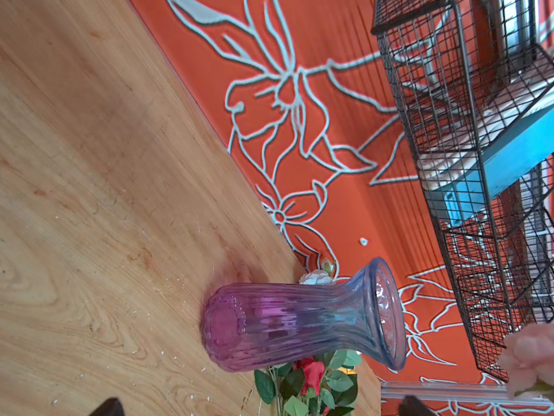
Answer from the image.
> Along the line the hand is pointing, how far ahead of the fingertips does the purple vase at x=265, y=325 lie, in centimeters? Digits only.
18.8
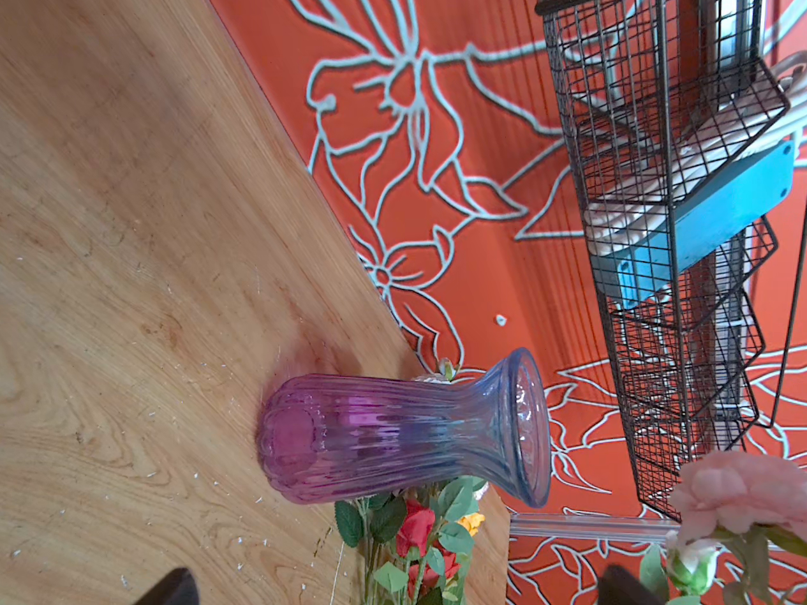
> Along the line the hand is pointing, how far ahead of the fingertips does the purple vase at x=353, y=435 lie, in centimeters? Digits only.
19.5
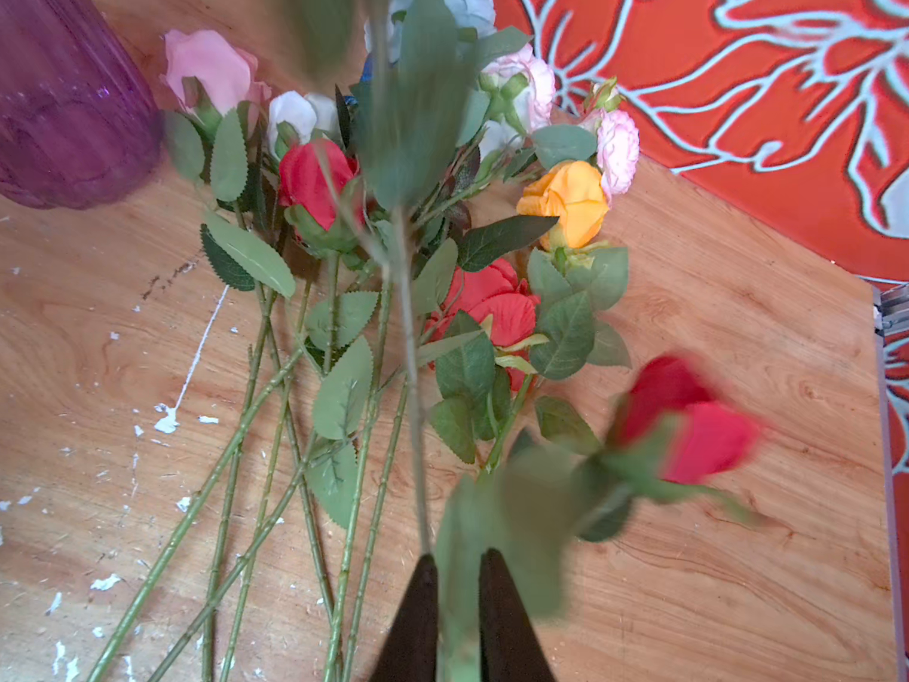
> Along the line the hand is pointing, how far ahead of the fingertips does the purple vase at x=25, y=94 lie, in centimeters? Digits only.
15.8
